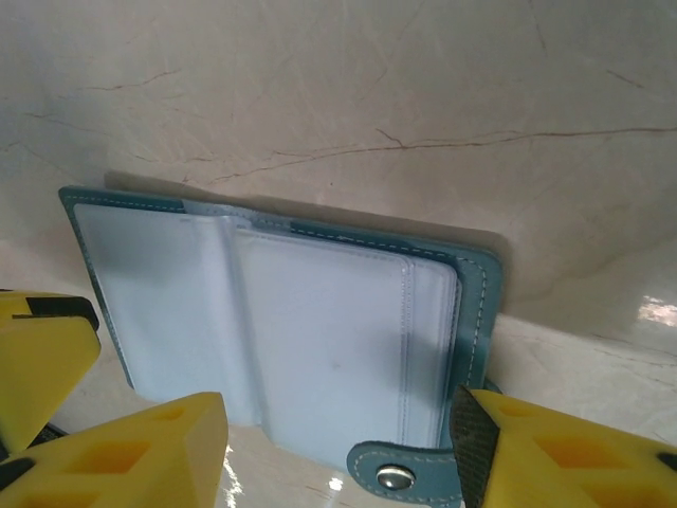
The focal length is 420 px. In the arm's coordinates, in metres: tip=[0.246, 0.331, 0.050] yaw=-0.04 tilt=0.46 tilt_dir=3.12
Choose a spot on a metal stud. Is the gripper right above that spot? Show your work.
Metal stud: pixel (395, 479)
Where the gripper would land: (386, 337)
Error right in the image ≈ 0.012 m
Error up in the image ≈ -0.025 m
Image right, in the arm's axes = (cos(yaw), sin(yaw)) = (cos(-0.04), sin(-0.04)) = (0.999, -0.040)
Image up, in the arm's axes = (-sin(yaw), cos(yaw)) = (0.040, 0.999)
Move = error right × image right + error up × image up = 0.012 × (0.999, -0.040) + (-0.025) × (0.040, 0.999) = (0.011, -0.025) m
Goal = tip + move = (0.246, 0.331) + (0.011, -0.025) = (0.257, 0.306) m
Length of the move = √(0.011² + (-0.025)²) = 0.027 m
Lined up (within 0.02 m)? 0.027 ≥ 0.02, so no
